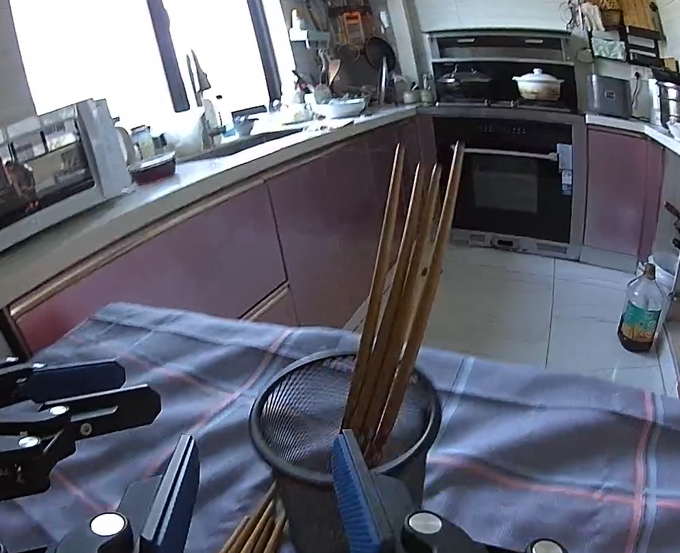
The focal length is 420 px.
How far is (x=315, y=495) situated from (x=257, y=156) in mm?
1024

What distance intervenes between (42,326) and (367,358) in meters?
0.617

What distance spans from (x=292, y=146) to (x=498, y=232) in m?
1.507

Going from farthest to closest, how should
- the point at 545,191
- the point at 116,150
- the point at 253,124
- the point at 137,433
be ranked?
the point at 545,191, the point at 253,124, the point at 116,150, the point at 137,433

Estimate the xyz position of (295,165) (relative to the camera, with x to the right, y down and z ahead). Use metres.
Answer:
(-0.124, -0.330, 1.219)

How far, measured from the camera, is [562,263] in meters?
2.096

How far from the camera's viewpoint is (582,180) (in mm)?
1899

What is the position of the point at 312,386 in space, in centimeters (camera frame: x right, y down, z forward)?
(-1.4, 5.9, 22.1)

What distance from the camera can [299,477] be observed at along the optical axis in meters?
0.153

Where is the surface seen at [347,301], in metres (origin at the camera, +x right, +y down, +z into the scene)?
(0.028, 0.096, 1.623)

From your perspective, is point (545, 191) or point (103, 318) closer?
point (103, 318)

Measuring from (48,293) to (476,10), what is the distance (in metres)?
2.753

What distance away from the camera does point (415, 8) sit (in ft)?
7.767

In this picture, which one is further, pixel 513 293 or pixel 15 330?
pixel 513 293

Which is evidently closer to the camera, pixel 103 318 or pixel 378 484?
pixel 378 484

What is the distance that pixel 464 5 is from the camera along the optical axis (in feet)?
7.273

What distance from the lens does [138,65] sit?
142.5 centimetres

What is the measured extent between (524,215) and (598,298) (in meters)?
0.626

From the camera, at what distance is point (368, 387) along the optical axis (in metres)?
0.210

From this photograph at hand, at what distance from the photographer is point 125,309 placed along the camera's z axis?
1.680 feet

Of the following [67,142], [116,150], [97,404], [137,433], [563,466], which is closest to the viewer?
[97,404]

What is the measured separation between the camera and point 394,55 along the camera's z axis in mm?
2526

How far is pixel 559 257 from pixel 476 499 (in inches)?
88.82
